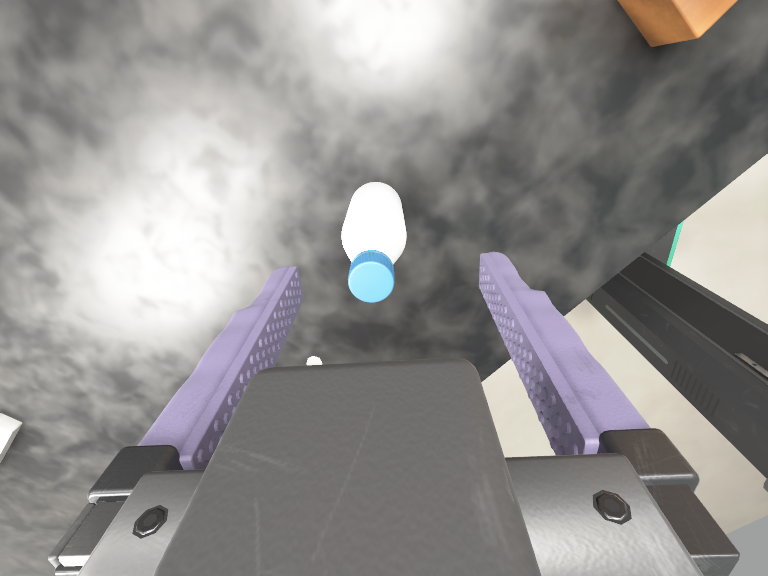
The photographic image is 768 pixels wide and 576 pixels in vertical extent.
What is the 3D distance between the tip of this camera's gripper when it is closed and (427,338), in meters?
0.259

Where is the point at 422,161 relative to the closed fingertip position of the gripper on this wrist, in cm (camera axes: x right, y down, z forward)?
(3.2, -10.7, 16.0)

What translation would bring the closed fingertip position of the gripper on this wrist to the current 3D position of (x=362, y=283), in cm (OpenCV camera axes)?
(-1.4, 0.3, 3.6)

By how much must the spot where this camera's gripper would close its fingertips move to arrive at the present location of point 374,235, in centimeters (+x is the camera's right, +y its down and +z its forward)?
(-0.8, -2.8, 6.4)

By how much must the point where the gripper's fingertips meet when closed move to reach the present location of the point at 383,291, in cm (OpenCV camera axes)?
(-0.3, 0.7, 3.9)

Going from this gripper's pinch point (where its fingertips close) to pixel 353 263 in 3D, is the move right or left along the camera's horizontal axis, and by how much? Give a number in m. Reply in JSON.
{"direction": "left", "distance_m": 0.020}

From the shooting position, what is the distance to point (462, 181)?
0.337 meters

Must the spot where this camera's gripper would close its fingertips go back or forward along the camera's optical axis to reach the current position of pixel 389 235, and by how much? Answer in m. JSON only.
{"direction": "forward", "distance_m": 0.071}

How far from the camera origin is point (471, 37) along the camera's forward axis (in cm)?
28.7

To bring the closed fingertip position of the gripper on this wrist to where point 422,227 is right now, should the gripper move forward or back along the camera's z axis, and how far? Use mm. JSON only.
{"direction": "forward", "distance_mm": 188}

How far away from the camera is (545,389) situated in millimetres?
93

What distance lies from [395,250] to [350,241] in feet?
0.099

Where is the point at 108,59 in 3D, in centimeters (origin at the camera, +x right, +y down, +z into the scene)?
(-21.8, -18.1, 29.3)

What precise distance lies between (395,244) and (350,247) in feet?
0.097

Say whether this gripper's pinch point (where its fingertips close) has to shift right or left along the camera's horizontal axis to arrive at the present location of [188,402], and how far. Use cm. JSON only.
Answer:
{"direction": "left", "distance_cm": 5.1}

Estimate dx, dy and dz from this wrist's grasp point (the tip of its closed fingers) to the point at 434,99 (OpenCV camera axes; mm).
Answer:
(40, -151, 138)

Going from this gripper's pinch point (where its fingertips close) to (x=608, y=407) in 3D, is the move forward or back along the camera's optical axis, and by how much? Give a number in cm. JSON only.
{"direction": "back", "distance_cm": 8.9}

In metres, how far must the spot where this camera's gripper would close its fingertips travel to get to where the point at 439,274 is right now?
0.218

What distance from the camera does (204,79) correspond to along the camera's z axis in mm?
299

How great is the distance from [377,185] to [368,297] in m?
0.145
